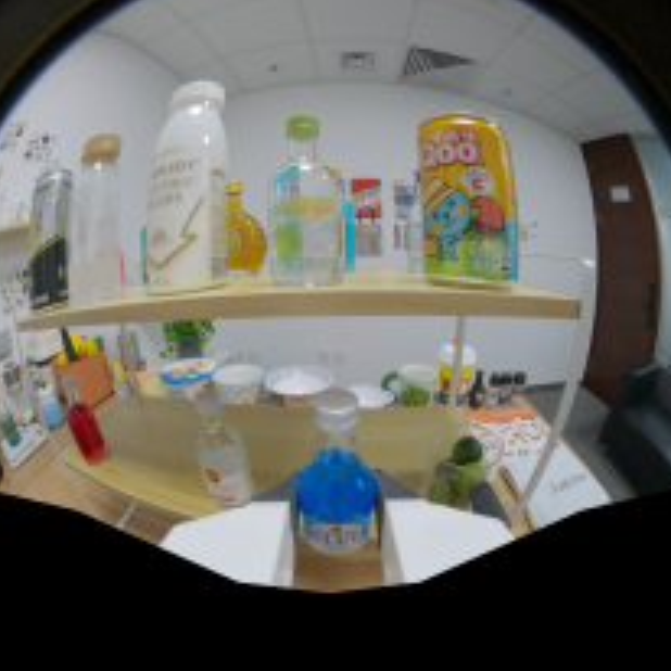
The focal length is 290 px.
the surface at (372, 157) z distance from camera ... 1.71 meters
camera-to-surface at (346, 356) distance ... 2.11 meters
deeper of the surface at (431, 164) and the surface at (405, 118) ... the surface at (405, 118)
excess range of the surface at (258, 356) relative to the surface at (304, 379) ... 1.51 meters
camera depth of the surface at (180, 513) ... 0.17 meters
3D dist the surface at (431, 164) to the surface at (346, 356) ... 2.01 meters
